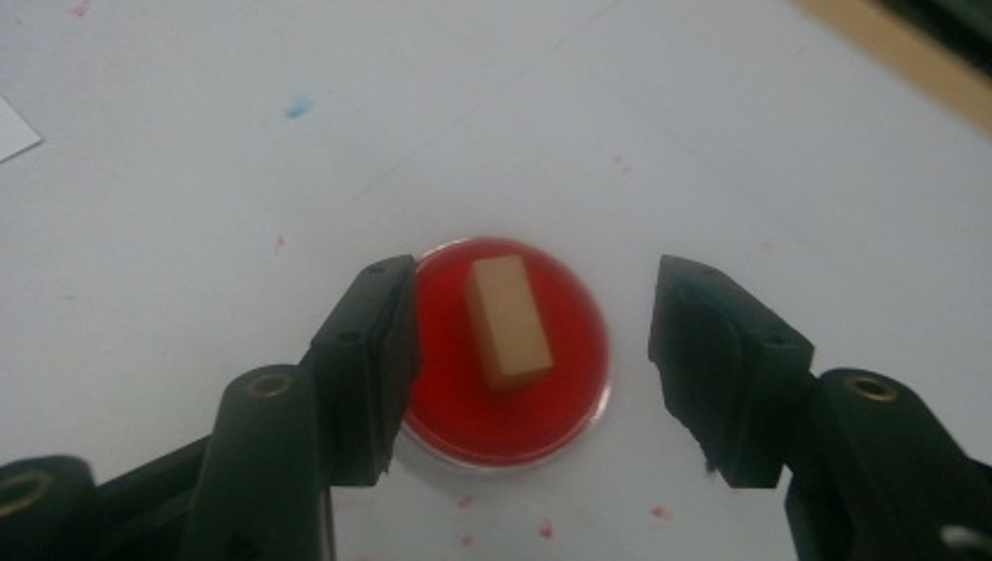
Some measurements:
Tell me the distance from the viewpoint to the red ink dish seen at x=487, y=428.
15.4 centimetres.

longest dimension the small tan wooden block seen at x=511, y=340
3.8 centimetres.

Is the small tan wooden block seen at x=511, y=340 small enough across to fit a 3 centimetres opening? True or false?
True.

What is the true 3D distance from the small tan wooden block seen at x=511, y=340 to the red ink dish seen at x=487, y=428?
3.1 centimetres.

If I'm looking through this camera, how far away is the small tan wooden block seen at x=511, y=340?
14.3 centimetres.

